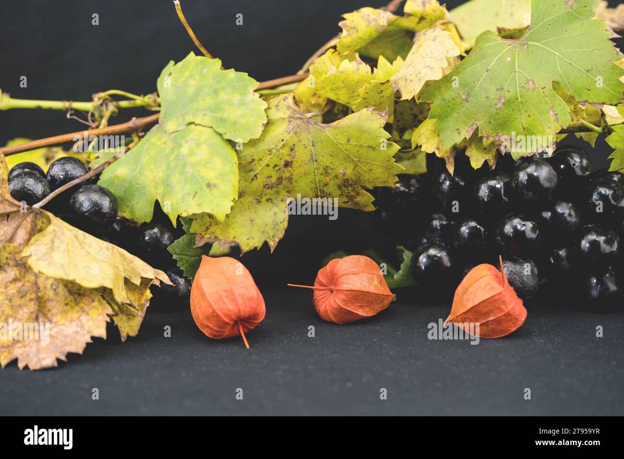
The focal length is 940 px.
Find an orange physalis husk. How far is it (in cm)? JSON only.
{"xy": [349, 290], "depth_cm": 48.0}
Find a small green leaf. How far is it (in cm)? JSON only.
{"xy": [174, 174], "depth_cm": 49.6}
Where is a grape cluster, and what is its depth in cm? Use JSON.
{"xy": [101, 216], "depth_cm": 47.5}
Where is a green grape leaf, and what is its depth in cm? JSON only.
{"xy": [301, 172], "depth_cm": 51.5}
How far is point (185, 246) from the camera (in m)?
0.507
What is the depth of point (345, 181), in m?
0.518
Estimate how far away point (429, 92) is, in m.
0.501
